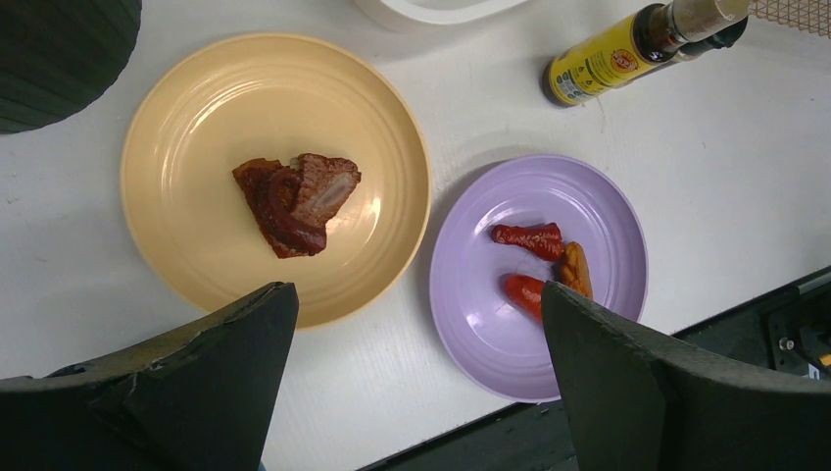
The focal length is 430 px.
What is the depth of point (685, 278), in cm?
41.4
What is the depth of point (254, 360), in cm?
11.3
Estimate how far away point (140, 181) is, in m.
0.265
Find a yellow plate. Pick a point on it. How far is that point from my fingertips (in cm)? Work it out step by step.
Where the fingertips would meet: pixel (417, 293), depth ~ 14.9 cm
Yellow plate: pixel (272, 95), depth ~ 29.8 cm
Forward = object depth - fingertip depth = 29.8 - 14.9 = 14.9 cm
Right of the fingertips ~ -10.3 cm
Down from the fingertips ~ -12.0 cm
Total distance = sqrt(forward**2 + right**2 + down**2) = sqrt(14.9**2 + (-10.3)**2 + (-12.0)**2) = 21.7 cm
